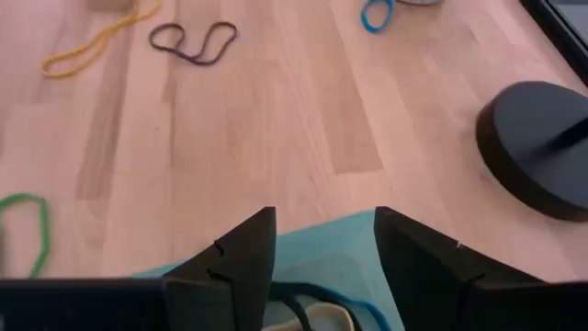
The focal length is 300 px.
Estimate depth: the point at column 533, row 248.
Its depth is about 26 centimeters.
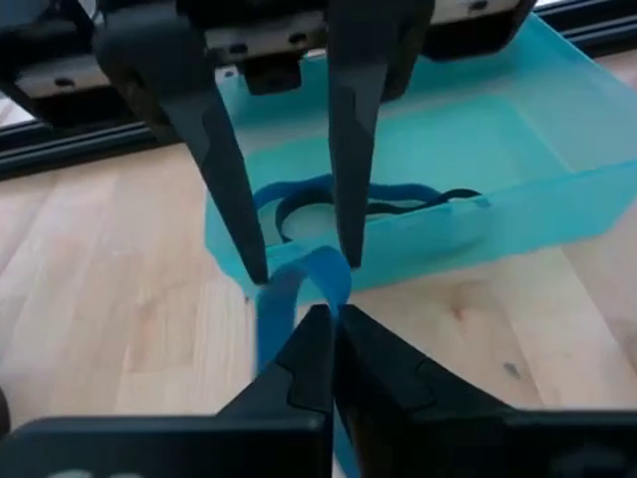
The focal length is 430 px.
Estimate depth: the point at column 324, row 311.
Its depth is about 10 centimeters.
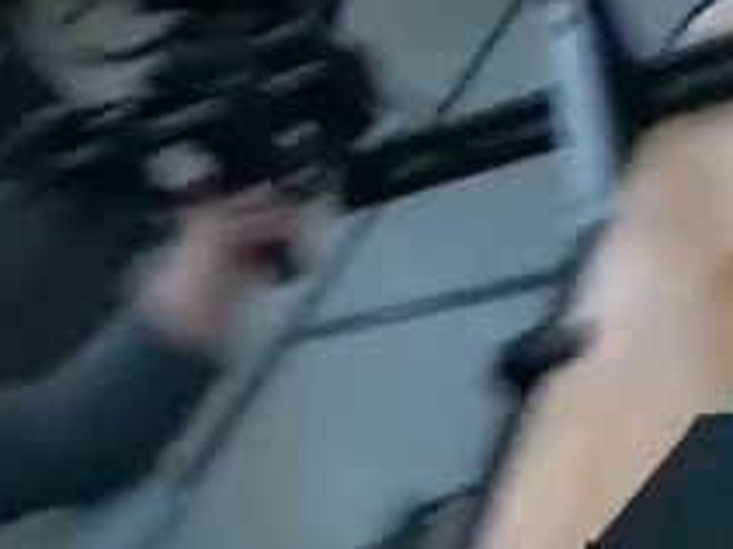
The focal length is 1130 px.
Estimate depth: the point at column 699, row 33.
Its depth is about 81 centimeters.
